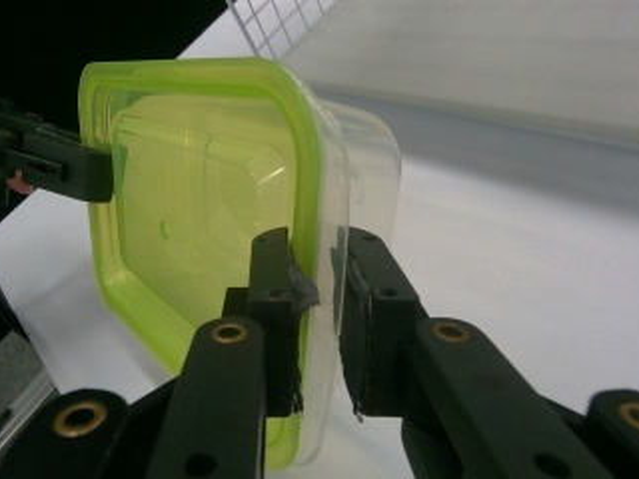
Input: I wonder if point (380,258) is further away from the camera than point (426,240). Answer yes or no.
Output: no
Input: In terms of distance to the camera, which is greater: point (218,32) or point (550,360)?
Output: point (218,32)
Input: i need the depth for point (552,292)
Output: 0.215 m
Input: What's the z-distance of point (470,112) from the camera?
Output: 0.289 m
